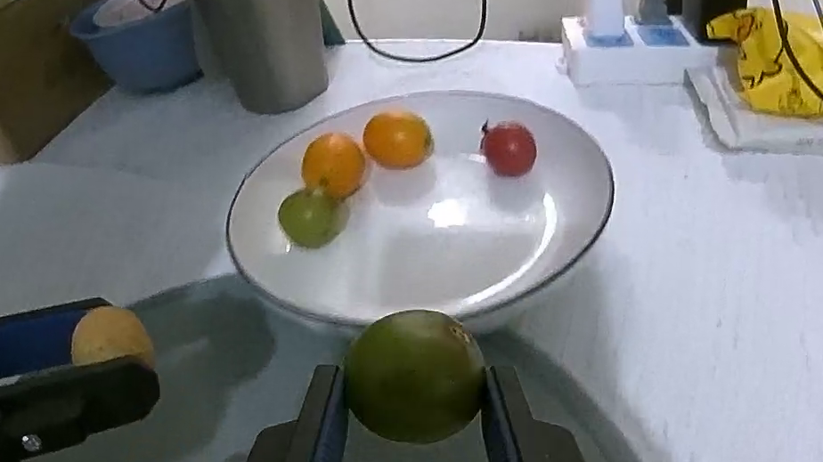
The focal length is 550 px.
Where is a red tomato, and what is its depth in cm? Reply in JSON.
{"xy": [511, 149], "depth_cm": 26.8}
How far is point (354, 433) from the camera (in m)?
0.19
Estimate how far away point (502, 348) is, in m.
0.21
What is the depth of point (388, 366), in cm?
11.2
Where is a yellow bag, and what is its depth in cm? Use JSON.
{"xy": [774, 85], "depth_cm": 24.7}
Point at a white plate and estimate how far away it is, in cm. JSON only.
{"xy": [457, 238], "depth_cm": 25.5}
